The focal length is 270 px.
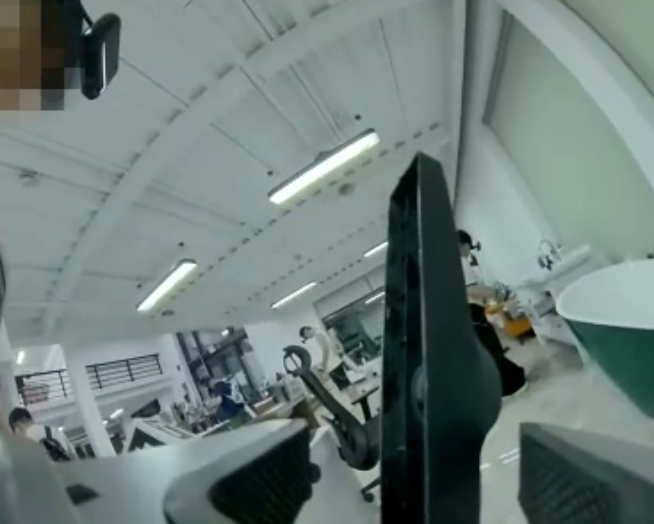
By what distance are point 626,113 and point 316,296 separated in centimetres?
469.7

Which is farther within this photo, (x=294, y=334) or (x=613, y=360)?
(x=294, y=334)

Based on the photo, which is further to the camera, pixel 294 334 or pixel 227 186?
pixel 294 334

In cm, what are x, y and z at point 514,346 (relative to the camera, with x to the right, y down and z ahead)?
(220.8, 101.9, 260.3)

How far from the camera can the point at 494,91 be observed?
2.02 metres

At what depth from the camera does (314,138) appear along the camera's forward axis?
8.449 feet

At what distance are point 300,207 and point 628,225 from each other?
3376 millimetres

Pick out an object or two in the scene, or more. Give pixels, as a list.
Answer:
- nozzle [425,416]

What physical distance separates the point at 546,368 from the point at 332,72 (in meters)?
3.00

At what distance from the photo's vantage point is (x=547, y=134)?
61.03 inches

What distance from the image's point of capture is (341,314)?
15.463 ft

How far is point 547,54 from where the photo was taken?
1151 mm

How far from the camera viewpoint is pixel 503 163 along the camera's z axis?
2.32 meters

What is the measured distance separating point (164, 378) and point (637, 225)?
24.132 feet

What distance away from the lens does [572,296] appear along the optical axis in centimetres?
105.4

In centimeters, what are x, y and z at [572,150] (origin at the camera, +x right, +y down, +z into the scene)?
(165.8, -86.8, 133.2)

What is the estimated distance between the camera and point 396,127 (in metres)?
2.77

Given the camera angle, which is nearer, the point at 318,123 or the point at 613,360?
the point at 613,360
